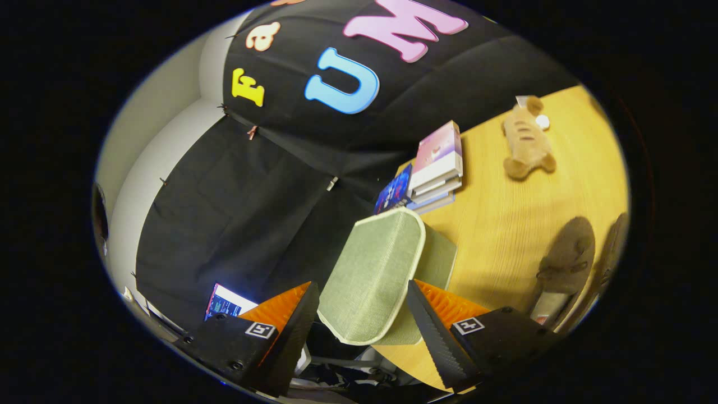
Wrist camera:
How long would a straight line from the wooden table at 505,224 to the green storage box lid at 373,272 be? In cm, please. 27.0 cm
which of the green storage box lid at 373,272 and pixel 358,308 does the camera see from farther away the green storage box lid at 373,272
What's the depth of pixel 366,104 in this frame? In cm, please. 66.9 cm
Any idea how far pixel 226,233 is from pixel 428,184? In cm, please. 113.5 cm
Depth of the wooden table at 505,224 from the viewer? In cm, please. 27.9 cm
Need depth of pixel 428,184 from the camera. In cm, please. 45.2 cm
